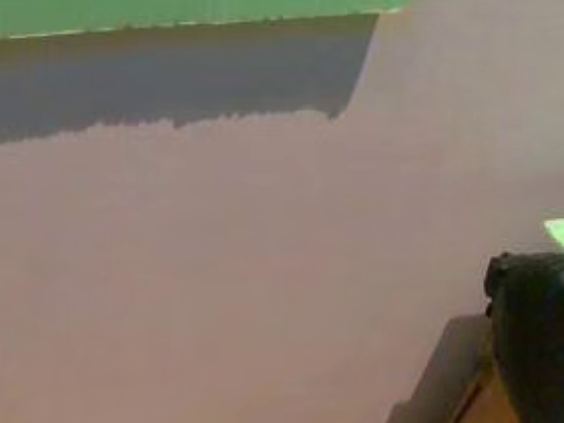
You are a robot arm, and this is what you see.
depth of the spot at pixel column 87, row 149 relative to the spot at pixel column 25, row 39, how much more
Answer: 45 mm.
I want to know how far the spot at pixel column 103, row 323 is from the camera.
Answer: 389 mm.
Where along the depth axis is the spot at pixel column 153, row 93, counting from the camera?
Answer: 309 mm.
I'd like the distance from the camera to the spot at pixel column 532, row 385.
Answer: 98 mm.
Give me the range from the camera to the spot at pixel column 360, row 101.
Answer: 362 mm.
